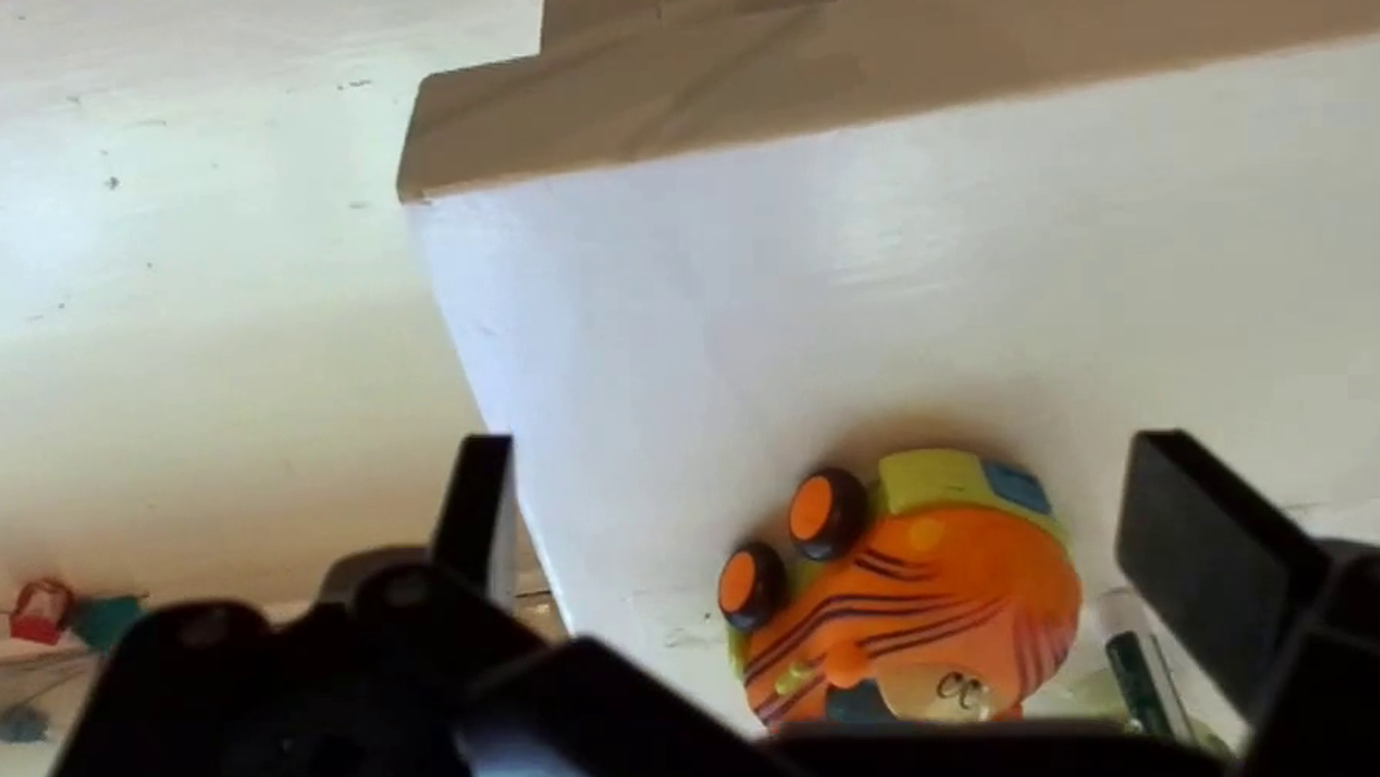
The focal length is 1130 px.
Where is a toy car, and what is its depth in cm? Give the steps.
Pixel: (910, 627)
Edge pixels: (718, 595), (1076, 580)
Apparent size = √((1076 − 718)² + (595 − 580)²) = 358 px
True size ≈ 11.2 cm
Distance from the camera = focal length × true size / apparent size = 1130 × 11.2 / 358 = 35.4 cm
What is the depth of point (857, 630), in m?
0.333
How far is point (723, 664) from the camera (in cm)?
44.1
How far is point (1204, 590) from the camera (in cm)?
13.8
